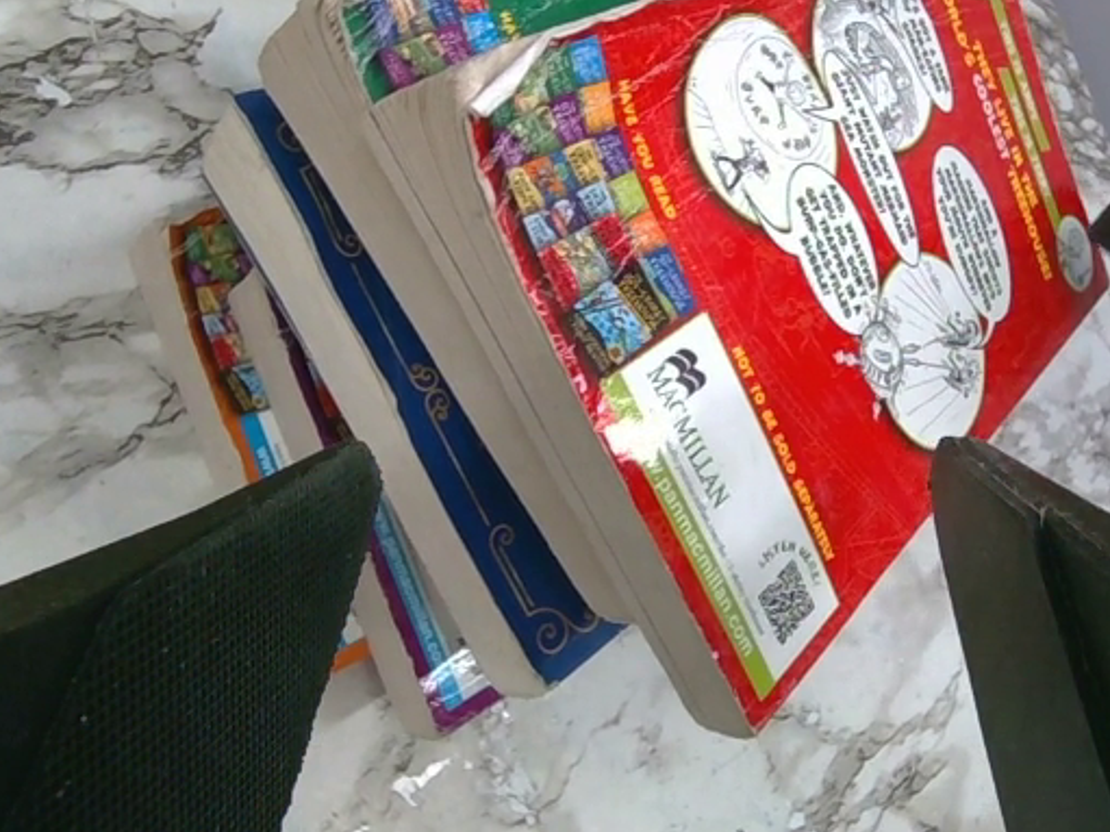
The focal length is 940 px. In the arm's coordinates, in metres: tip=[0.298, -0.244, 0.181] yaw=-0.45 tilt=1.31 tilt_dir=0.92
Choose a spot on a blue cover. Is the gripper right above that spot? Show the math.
Blue cover: at (563, 633)
Where the gripper would land: (599, 475)
Offset right in the image ~ 0.031 m (as if seen from straight overhead; perspective puts the point's pixel left of the landing spot)
Offset up in the image ~ -0.021 m
Image right, in the arm's axes = (cos(yaw), sin(yaw)) = (cos(-0.45), sin(-0.45)) = (0.900, -0.435)
Image up, in the arm's axes = (-sin(yaw), cos(yaw)) = (0.435, 0.900)
Move = offset right * image right + offset up * image up = 0.031 * (0.900, -0.435) + (-0.021) * (0.435, 0.900) = (0.019, -0.032) m
Goal = tip + move = (0.298, -0.244) + (0.019, -0.032) = (0.317, -0.276) m
Length of the move = sqrt(0.019**2 + (-0.032)**2) = 0.037 m
Lined up (within 0.02 m)? 0.037 >= 0.02, so no
